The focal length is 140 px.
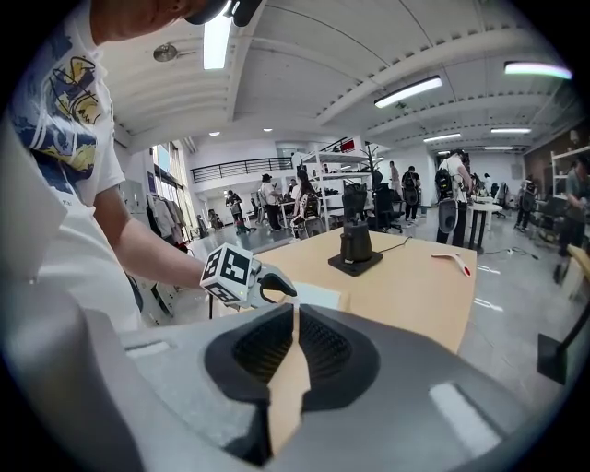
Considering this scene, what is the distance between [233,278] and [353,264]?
0.482 metres

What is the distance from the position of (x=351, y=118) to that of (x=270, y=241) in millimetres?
3481

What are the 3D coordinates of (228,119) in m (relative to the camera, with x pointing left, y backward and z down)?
(1.146, -1.811, -1.968)

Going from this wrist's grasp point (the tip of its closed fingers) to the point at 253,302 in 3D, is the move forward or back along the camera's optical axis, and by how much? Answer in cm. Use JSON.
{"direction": "forward", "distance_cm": 13.9}

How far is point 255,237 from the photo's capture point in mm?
3545

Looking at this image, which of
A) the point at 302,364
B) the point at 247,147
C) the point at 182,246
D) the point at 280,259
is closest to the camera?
the point at 302,364

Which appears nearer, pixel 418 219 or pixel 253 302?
pixel 253 302

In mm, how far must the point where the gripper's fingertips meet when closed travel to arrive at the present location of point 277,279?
211

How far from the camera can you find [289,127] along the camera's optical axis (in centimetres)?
243.4

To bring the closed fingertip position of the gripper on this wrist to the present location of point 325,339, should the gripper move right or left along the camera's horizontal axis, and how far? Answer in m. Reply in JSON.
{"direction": "right", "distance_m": 0.024}

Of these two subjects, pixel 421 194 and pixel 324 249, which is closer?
pixel 324 249

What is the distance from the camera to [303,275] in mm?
596

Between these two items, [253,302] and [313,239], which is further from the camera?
[313,239]

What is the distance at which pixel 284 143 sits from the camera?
5.432 m

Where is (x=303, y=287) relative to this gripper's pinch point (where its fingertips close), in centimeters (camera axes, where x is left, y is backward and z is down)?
(-2.8, -24.8, 8.4)

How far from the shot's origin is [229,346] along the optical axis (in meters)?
0.047

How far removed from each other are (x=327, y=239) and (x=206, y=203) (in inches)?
231.47

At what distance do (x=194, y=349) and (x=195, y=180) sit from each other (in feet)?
22.181

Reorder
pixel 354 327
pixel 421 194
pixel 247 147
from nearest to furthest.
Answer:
pixel 354 327
pixel 421 194
pixel 247 147

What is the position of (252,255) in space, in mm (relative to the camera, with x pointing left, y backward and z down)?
(85, -260, 39)

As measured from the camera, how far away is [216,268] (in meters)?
0.194

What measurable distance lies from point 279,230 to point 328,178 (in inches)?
74.06

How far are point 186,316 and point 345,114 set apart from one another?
15.044ft

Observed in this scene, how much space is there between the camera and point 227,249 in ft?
0.718

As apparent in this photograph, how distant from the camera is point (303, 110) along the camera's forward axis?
7.347 feet

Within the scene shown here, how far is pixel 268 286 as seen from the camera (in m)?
0.318

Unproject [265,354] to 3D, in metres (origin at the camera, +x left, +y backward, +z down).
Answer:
(0.018, -0.068, 0.072)
